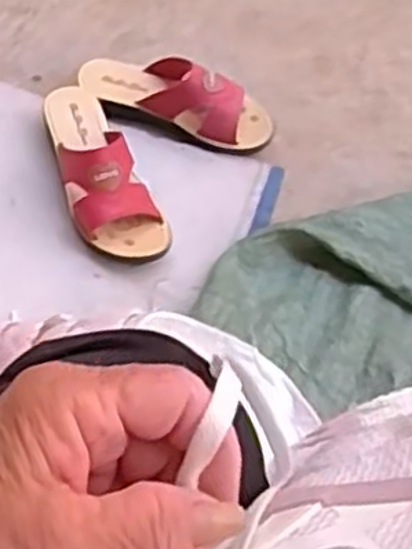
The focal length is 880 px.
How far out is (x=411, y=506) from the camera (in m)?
0.32

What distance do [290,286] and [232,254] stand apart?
6.7 centimetres

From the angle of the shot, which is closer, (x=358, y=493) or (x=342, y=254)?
(x=358, y=493)

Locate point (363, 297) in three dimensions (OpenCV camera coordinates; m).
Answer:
(0.159, 0.021, 0.925)

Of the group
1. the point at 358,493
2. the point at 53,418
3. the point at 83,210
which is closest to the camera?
the point at 53,418

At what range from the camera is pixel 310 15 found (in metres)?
1.15

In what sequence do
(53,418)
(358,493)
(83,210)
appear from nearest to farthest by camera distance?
1. (53,418)
2. (358,493)
3. (83,210)

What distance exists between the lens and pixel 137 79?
1.00 m

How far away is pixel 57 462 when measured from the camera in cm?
25.2

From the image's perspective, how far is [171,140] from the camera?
982mm

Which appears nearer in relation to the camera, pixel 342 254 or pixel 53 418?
pixel 53 418

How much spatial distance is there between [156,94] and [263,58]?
0.19 metres

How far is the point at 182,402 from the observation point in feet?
0.88

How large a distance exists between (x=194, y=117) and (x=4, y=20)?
29.2 centimetres

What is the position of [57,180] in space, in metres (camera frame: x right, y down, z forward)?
(-0.159, -0.100, 0.926)

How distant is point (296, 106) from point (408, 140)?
0.13 metres

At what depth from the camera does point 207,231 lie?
0.94 m

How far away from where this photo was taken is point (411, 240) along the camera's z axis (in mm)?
951

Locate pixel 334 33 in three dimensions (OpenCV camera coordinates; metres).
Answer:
(0.168, -0.313, 1.132)

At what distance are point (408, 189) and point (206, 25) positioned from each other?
0.33m

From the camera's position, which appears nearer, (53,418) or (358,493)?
(53,418)

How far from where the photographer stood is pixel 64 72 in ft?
3.38

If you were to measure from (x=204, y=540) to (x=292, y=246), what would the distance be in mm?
676
